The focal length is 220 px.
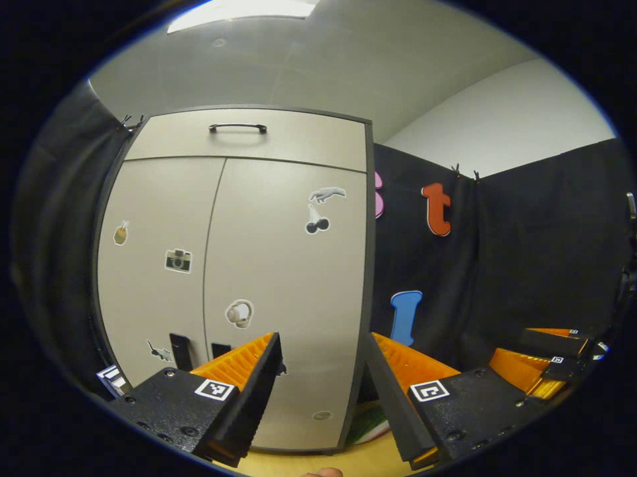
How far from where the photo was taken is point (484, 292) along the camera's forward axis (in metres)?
0.70

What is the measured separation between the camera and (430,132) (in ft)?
4.84

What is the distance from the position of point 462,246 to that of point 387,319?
1.681ft

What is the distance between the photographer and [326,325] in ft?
0.95

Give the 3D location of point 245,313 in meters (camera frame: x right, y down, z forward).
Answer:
(-0.105, 0.121, 0.274)

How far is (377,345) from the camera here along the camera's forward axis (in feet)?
0.39

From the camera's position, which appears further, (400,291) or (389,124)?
(389,124)

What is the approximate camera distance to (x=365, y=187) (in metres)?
0.34

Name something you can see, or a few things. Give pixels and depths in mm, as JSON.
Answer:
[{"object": "pale cabinet", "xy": [274, 265], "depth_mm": 294}]

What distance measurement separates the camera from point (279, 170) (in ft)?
1.06

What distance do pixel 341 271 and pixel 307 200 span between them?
0.13 metres

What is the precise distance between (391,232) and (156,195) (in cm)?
72.5

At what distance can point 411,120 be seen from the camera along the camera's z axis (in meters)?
1.70

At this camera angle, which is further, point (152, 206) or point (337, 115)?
point (337, 115)

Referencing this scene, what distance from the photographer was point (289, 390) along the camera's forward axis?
26.0 cm

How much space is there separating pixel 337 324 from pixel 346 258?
0.381 feet

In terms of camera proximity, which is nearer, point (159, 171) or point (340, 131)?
point (159, 171)

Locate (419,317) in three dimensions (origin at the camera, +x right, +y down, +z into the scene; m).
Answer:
(0.401, 0.358, 0.721)
